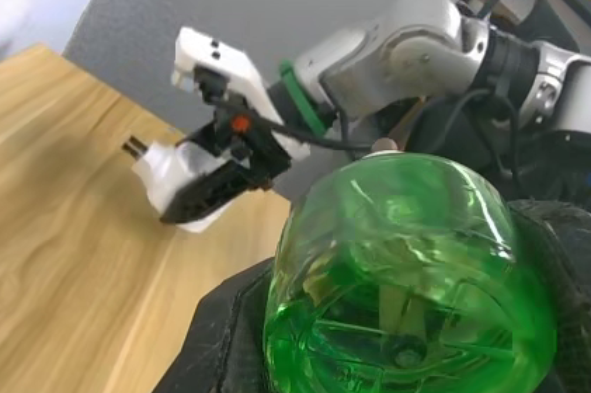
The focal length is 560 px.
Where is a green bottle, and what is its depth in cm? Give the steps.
Location: (409, 319)
Endpoints: (269, 368), (520, 245)
Apparent span = sqrt((520 - 269)^2 + (368 - 245)^2) = 280 px
Real span ≈ 3.9 cm
Depth = focal length * real span / apparent span = 560 * 3.9 / 280 = 7.8 cm
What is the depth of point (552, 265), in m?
0.074
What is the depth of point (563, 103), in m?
0.372
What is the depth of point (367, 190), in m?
0.083
